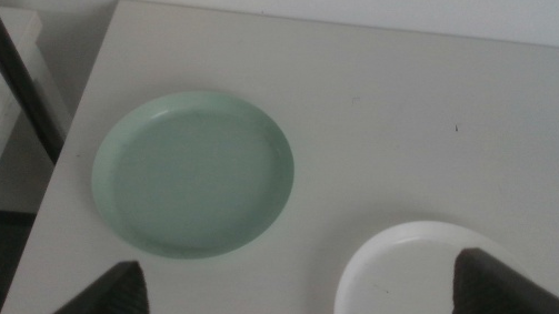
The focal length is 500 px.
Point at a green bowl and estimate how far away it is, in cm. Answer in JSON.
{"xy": [192, 173], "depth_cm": 48.6}
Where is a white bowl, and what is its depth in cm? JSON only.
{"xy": [421, 289], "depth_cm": 44.0}
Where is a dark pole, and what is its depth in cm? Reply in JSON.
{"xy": [5, 57], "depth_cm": 39.9}
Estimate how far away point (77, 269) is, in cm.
43.0
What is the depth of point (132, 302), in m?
0.105
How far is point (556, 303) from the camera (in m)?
0.089
